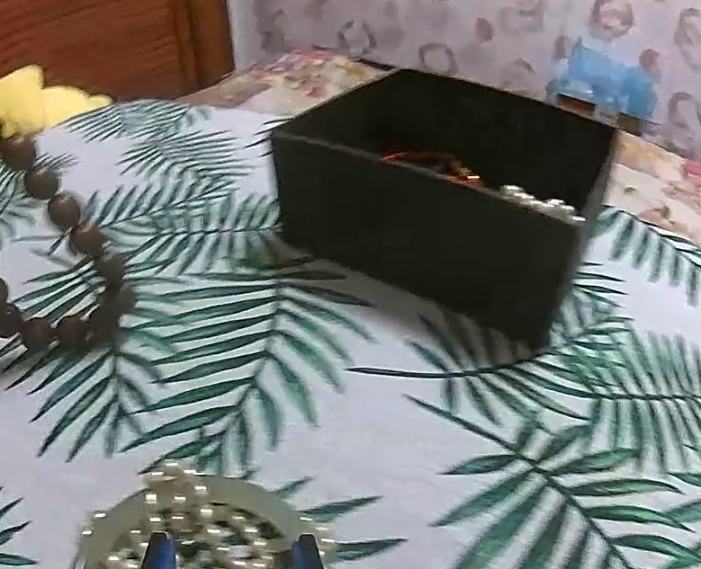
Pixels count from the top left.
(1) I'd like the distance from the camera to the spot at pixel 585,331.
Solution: Maybe 218 millimetres.
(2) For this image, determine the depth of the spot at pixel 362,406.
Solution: Estimated at 181 millimetres.
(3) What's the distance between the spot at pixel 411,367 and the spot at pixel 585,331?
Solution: It comes to 81 millimetres.
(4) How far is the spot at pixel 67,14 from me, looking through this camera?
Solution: Looks like 945 millimetres.
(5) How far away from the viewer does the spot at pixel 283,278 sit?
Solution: I'd estimate 236 millimetres.
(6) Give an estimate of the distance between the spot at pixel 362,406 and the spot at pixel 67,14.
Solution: 1128 millimetres or so.
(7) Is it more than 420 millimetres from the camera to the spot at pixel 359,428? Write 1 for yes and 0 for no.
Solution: 0
